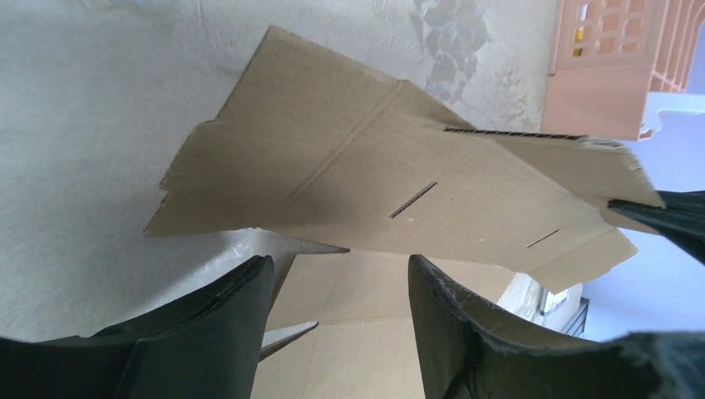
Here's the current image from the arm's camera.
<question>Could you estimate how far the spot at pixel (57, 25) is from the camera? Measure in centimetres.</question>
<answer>11 cm.</answer>
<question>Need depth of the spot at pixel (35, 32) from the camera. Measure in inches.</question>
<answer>4 in.</answer>
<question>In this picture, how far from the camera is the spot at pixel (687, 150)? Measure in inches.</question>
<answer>23 in.</answer>
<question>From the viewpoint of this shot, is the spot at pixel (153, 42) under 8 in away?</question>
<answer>Yes.</answer>
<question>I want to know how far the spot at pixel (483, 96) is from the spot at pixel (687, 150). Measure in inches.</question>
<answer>20 in.</answer>
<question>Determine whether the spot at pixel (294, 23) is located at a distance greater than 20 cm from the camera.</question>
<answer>No.</answer>
